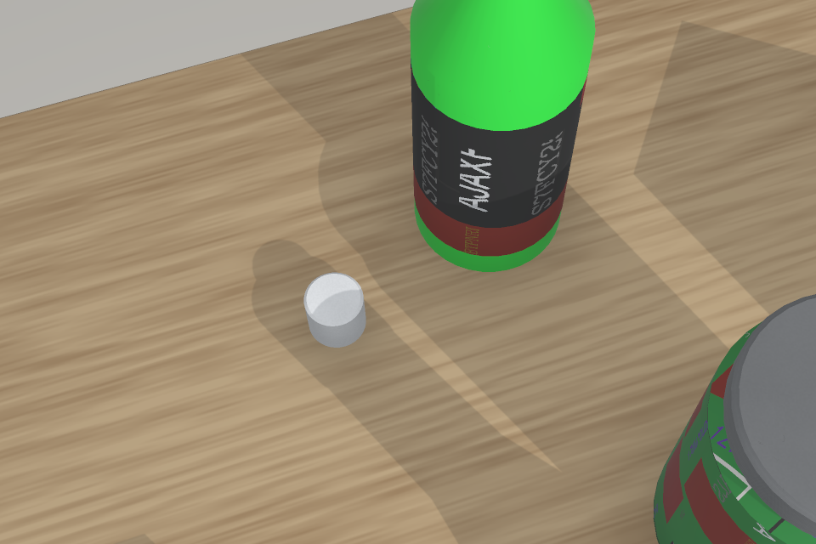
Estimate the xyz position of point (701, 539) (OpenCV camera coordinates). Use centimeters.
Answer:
(10.2, 9.3, 42.2)

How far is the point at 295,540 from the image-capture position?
48.6 cm

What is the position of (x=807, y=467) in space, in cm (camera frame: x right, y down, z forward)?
(11.8, 5.8, 35.9)

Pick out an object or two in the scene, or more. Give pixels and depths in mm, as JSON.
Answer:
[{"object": "cylinder", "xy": [335, 309], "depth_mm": 504}]

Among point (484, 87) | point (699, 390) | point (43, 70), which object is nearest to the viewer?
point (484, 87)

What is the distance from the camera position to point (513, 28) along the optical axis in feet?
1.333

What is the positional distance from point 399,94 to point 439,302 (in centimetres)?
11.2

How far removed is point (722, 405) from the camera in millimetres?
386

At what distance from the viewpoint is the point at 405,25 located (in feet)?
1.973

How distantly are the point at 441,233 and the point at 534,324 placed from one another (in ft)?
0.185

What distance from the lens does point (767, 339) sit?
1.240 ft

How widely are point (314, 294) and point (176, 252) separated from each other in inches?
3.04

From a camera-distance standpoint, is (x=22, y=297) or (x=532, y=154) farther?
(x=22, y=297)

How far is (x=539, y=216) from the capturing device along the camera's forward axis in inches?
19.93

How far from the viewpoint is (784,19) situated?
1.964 feet

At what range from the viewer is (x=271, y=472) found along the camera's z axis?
499mm

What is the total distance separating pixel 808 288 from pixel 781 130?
3.25 inches

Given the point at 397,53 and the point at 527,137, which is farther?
the point at 397,53
